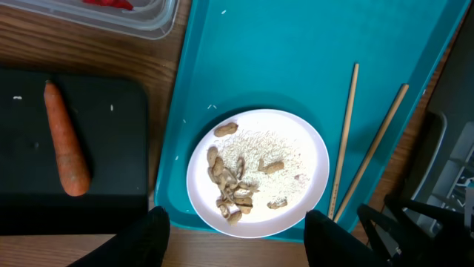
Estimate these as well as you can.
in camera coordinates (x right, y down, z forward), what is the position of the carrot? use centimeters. (-18.0, 4.6, 26.5)
